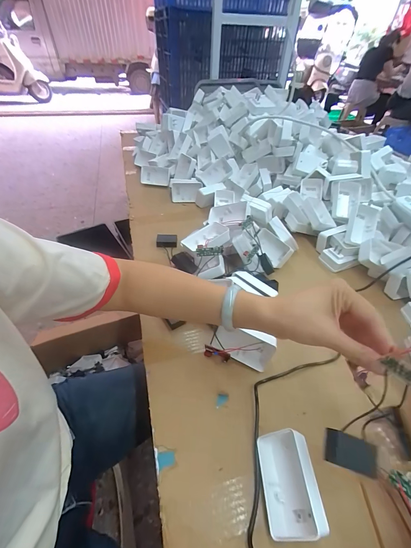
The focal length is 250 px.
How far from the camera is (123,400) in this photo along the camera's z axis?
19.07 inches

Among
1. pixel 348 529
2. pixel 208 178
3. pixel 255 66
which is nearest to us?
pixel 348 529

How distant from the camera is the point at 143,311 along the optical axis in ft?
1.182

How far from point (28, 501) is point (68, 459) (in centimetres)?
8.4

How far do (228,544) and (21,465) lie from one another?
220 mm

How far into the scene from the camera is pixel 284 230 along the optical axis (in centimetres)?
58.5

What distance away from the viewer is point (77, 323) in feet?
3.262

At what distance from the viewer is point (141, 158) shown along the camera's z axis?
2.867ft

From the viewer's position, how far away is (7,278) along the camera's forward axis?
22.4cm

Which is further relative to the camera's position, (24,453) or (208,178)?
(208,178)

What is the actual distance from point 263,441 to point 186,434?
0.099m

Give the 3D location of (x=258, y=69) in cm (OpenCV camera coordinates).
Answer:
(28.6, -110.3, 135.5)

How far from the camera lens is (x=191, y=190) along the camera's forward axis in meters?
0.729

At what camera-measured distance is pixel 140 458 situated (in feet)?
3.052

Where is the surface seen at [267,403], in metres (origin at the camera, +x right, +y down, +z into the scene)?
(0.088, 0.183, 0.357)

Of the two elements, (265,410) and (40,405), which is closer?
(40,405)

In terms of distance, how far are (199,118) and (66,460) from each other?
1024 mm

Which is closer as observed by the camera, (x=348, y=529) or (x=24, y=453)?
(x=24, y=453)

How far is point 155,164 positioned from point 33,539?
0.830 meters

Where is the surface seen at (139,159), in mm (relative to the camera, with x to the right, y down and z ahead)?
(-231, -404, 885)

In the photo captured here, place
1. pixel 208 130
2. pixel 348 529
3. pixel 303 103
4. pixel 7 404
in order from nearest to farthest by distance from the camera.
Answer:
1. pixel 7 404
2. pixel 348 529
3. pixel 208 130
4. pixel 303 103

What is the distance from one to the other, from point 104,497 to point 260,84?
1.789m

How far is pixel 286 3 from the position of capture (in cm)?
135.8
